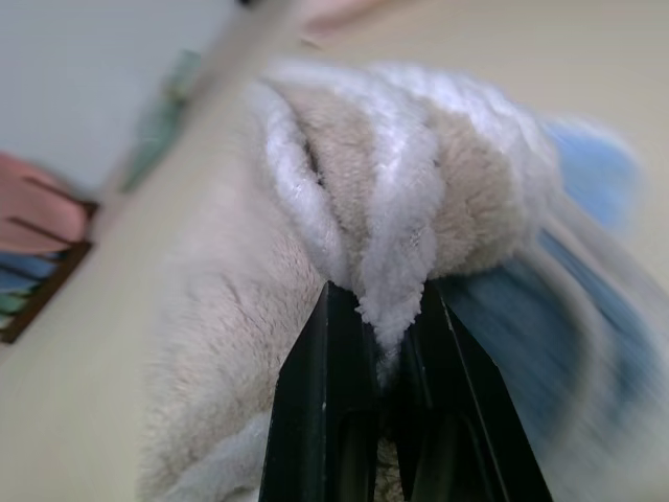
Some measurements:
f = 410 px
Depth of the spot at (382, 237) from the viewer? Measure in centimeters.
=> Approx. 6.9 centimeters.
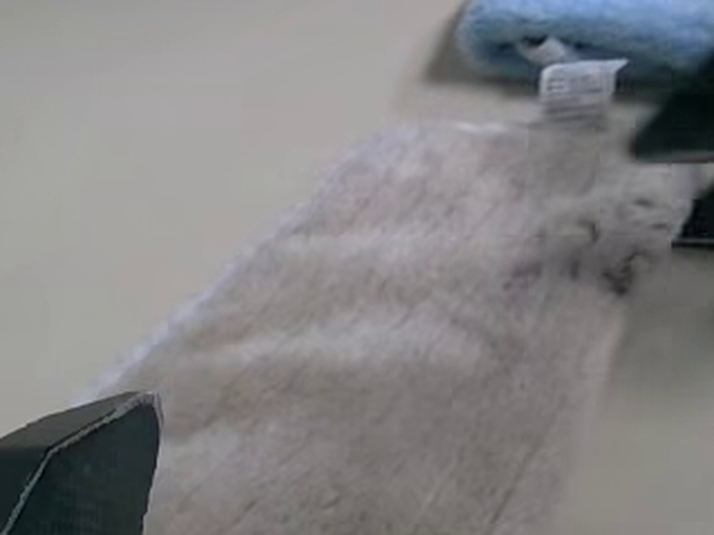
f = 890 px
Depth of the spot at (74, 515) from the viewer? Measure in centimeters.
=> Approx. 7.7 centimeters.
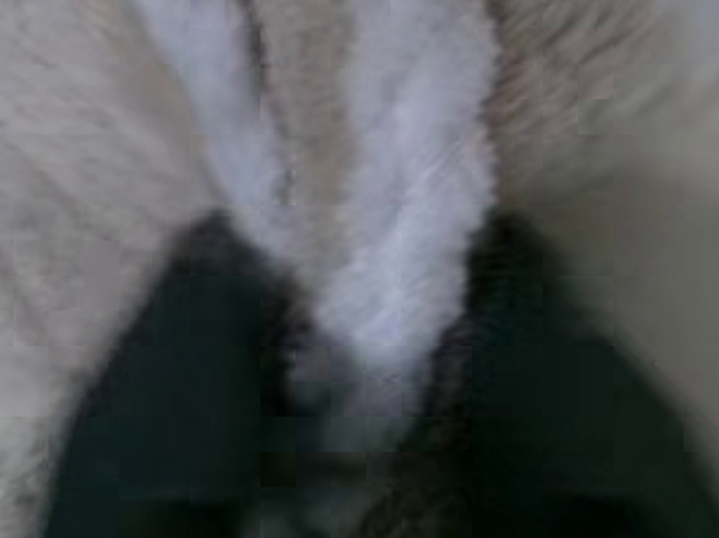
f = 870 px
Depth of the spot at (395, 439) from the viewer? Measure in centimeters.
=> Approx. 7.4 centimeters.
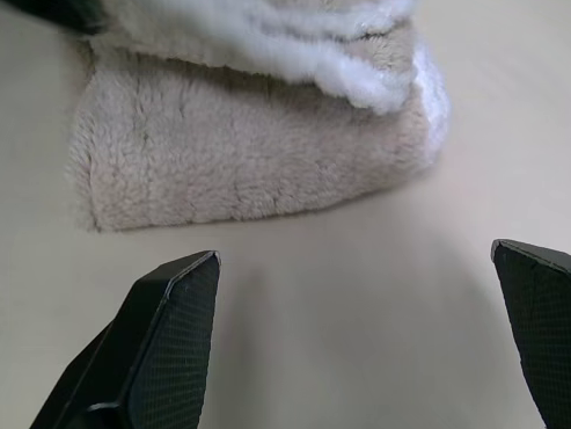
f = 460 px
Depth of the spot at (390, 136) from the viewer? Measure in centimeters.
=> Approx. 14.3 centimeters.
